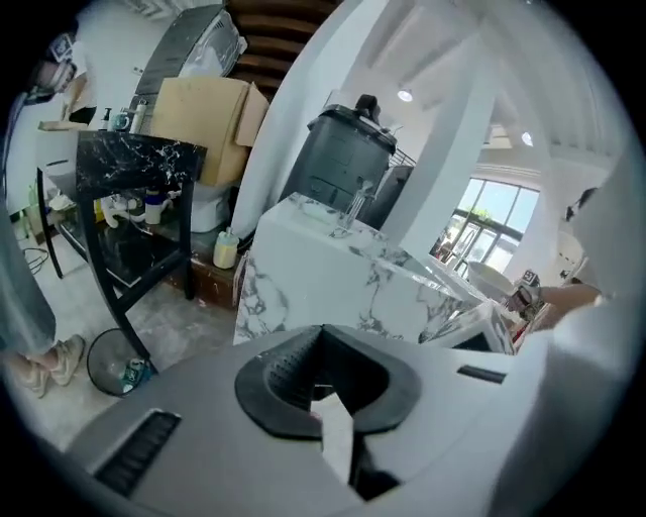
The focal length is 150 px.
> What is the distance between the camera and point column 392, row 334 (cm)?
Roughly 28.8 cm from the viewpoint.
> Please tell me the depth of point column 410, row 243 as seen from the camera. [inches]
It's roughly 27.6 in from the lens.
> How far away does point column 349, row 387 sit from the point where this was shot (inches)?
The camera is 2.9 in from point column 349, row 387.
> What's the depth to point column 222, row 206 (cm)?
The camera is 103.6 cm from point column 222, row 206.
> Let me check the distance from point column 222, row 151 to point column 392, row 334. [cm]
Roughly 85.2 cm in a straight line.
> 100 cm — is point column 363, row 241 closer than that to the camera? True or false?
True
